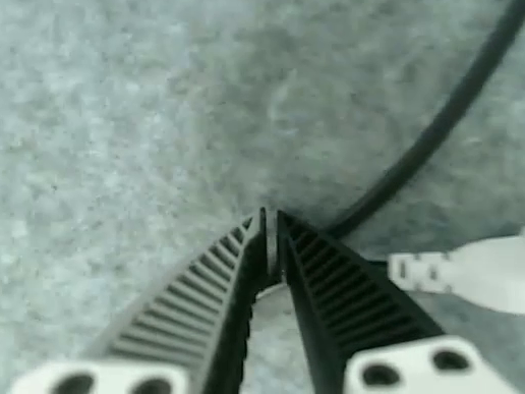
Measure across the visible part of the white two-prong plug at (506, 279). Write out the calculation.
Real size ≈ 2.1 cm
Edges: (498, 311), (519, 234)
Size in pixels = √((519 − 498)² + (311 − 234)²) = 80 px
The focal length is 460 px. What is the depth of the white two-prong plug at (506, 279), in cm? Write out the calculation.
Depth = focal length × real size ÷ size in pixels = 460 × 2.1 ÷ 80 = 12.1 cm
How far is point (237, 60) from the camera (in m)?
0.130
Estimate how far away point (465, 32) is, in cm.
12.4
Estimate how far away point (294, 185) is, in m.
0.135
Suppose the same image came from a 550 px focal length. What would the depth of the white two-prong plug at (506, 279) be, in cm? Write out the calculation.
Depth = focal length × real size ÷ size in pixels = 550 × 2.1 ÷ 80 = 14.4 cm
